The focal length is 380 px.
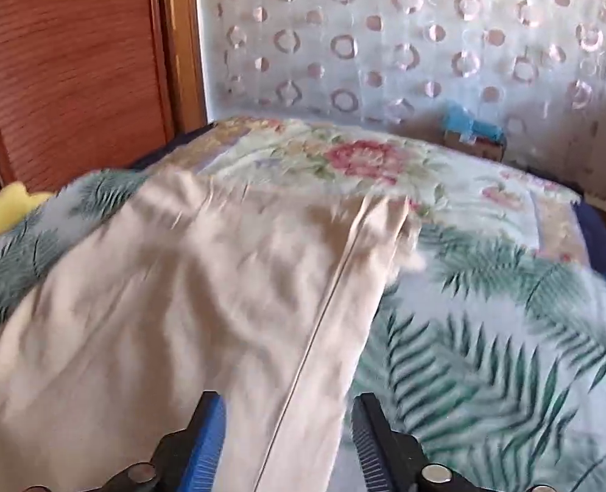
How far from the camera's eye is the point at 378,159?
1.17 meters

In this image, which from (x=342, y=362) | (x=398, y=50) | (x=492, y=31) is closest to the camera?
(x=342, y=362)

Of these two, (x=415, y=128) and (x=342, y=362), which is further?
(x=415, y=128)

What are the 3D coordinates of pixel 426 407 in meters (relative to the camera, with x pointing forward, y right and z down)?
(0.196, 0.073, 0.091)

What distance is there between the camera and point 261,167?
3.618 feet

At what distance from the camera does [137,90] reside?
1115mm

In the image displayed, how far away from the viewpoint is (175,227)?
1.116 ft

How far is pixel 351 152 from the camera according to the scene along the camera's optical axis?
1201mm

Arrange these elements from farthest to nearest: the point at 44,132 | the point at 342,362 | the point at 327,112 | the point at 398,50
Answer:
the point at 327,112 → the point at 398,50 → the point at 44,132 → the point at 342,362

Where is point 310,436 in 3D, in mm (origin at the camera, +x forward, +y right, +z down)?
(181, 5, 100)

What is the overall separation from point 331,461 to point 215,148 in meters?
1.13

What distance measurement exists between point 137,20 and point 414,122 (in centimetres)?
140.9

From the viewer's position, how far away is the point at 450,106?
174.7 centimetres

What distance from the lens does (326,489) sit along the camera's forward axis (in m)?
0.16

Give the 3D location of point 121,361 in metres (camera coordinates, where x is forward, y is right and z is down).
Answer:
(0.221, -0.120, 0.073)

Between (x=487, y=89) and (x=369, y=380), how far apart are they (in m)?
1.89

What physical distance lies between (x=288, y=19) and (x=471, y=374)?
2078mm

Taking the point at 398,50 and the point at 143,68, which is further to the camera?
the point at 398,50

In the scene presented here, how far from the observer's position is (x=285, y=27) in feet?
6.01

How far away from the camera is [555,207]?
99.4 cm

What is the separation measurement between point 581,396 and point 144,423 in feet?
0.93

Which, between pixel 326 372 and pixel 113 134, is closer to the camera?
pixel 326 372

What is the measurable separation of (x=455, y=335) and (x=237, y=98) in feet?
7.34
